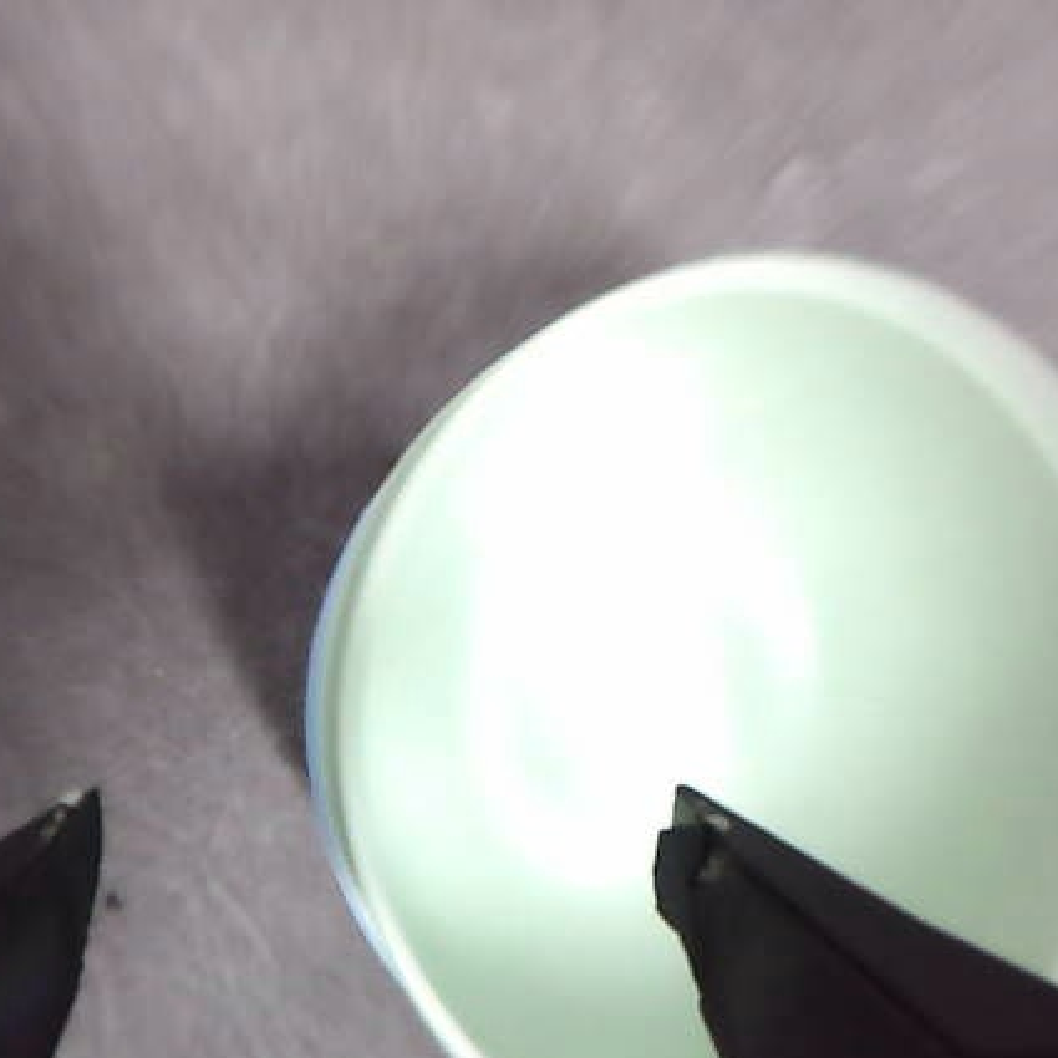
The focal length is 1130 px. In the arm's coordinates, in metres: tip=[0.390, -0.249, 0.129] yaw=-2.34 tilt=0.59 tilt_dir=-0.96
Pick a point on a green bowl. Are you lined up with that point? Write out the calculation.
Green bowl: pixel (772, 536)
Going straight down, the gripper lands at: (345, 833)
Gap right in the picture ≈ 0.094 m
Gap up in the picture ≈ 0.061 m
Picture right, in the arm's axes = (cos(yaw), sin(yaw)) = (cos(-2.34), sin(-2.34)) = (-0.696, -0.718)
Picture up, in the arm's axes = (-sin(yaw), cos(yaw)) = (0.718, -0.696)
Move = gap right * picture right + gap up * picture up = 0.094 * (-0.696, -0.718) + 0.061 * (0.718, -0.696) = (-0.022, -0.110) m
Goal = tip + move = (0.390, -0.249) + (-0.022, -0.110) = (0.368, -0.359) m
Length of the move = sqrt((-0.022)^2 + (-0.110)^2) = 0.112 m
Lined up (within 0.02 m)? 0.112 >= 0.02, so no
